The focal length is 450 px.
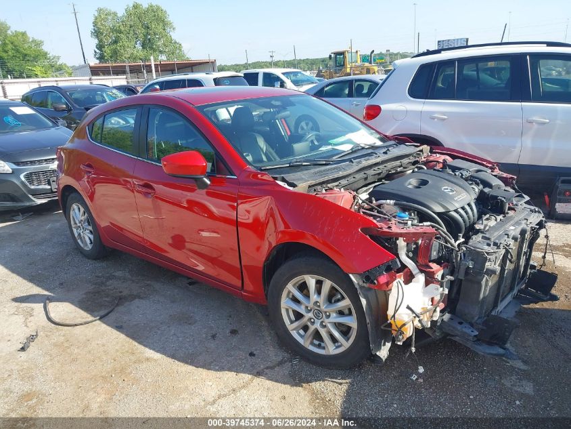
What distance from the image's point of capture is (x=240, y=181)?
3.08 m

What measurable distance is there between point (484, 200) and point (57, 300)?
3.74m

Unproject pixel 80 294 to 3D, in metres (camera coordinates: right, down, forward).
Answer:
(-1.92, 0.75, 4.19)

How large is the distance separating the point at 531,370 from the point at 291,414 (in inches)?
61.5

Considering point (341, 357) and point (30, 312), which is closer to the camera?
point (341, 357)

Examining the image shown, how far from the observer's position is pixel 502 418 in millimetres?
2489

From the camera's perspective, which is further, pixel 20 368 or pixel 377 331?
pixel 20 368

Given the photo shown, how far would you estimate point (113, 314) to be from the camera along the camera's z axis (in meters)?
3.81

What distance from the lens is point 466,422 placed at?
2473 millimetres

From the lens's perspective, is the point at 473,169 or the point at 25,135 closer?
the point at 473,169

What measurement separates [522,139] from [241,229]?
398cm

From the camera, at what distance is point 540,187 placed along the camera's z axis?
547 cm

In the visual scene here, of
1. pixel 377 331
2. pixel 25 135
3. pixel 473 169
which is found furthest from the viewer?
pixel 25 135

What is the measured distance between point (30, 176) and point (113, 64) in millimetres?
43607

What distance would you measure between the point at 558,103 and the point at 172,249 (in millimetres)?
4600

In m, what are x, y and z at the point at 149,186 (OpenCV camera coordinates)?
(-1.11, -0.23, 3.67)

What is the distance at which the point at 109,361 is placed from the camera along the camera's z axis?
3185 mm

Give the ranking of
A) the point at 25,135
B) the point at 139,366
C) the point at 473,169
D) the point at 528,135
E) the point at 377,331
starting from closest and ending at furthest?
the point at 377,331, the point at 139,366, the point at 473,169, the point at 528,135, the point at 25,135

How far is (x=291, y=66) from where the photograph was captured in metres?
70.4

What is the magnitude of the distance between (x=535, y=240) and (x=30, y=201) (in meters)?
6.36

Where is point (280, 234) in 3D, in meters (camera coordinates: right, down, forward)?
(-0.03, 0.12, 2.86)

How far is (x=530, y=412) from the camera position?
2521mm

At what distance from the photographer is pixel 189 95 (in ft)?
12.4
